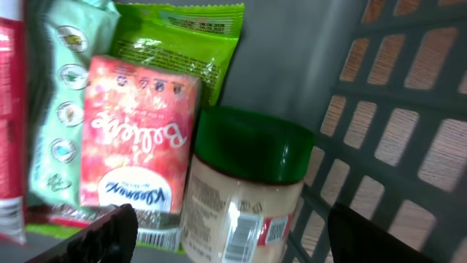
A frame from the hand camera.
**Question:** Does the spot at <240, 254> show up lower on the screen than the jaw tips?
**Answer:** yes

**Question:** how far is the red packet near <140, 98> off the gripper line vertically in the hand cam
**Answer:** up by 0.036m

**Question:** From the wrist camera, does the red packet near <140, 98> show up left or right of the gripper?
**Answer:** left

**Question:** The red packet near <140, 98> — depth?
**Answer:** about 0.116m

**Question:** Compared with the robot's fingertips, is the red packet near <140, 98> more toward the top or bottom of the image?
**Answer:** top

